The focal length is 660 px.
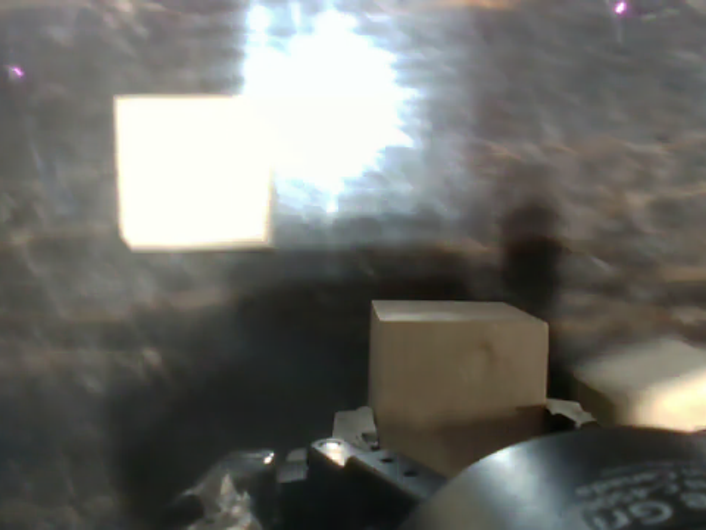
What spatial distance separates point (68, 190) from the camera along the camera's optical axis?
266 millimetres

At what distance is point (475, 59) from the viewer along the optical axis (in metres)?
0.272

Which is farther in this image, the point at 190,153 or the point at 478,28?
the point at 478,28

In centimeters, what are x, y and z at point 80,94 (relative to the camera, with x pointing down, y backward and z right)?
(-6.7, -26.1, -10.7)

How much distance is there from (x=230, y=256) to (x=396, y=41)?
0.110 m

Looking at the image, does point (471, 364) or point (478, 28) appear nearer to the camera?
point (471, 364)

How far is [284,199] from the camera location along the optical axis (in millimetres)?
275

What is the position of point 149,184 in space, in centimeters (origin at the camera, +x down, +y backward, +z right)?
(-3.0, -24.6, -7.6)

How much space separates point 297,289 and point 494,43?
0.422 ft

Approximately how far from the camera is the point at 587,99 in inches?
10.99

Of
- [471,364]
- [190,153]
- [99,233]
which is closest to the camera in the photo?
[471,364]

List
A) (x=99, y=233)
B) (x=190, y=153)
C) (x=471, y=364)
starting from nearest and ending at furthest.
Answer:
1. (x=471, y=364)
2. (x=190, y=153)
3. (x=99, y=233)

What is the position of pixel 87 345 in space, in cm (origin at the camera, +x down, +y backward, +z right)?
(3.4, -27.7, -11.1)

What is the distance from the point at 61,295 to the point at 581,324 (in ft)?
0.728

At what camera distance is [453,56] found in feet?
0.891

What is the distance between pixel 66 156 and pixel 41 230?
32 mm

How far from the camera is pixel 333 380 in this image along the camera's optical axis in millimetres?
289

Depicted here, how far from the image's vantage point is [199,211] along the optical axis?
0.249 meters

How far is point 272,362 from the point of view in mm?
285

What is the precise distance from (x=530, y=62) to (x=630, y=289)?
0.106 m

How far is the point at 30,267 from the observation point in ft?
0.885

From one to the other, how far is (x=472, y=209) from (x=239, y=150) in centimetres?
10.1

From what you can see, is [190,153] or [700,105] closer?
[190,153]
